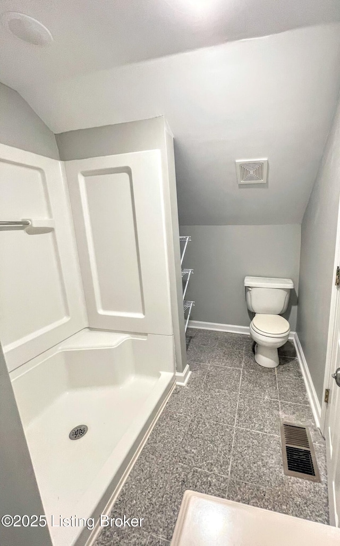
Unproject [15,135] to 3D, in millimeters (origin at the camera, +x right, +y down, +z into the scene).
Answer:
(-984, -873, 1585)

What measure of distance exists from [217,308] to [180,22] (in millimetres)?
2458

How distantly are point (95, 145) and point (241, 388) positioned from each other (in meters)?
2.18

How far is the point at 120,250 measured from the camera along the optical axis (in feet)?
6.46

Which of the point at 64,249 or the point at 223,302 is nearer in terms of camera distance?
the point at 64,249

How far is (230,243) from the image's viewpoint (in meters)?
2.72

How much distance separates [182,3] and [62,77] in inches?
30.8

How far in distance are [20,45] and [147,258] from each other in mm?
1325

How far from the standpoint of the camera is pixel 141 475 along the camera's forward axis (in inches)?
54.2

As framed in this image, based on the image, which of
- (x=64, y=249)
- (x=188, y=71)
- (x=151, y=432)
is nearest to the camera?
(x=188, y=71)

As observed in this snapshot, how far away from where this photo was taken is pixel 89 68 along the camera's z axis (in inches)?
52.7

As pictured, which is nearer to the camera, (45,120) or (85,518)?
(85,518)

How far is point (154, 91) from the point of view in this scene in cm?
146

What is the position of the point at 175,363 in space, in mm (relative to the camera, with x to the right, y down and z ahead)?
(42, 753, 2061)

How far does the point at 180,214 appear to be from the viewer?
2.65 m

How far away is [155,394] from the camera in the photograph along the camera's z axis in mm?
1808

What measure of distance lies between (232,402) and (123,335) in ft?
3.27

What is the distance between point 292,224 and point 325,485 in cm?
201

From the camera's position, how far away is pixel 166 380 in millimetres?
1967

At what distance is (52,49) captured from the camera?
1.23 meters

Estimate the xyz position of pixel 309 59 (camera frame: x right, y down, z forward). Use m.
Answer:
(0.68, -1.05, 1.22)

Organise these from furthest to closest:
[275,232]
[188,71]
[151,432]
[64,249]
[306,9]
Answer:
1. [275,232]
2. [64,249]
3. [151,432]
4. [188,71]
5. [306,9]
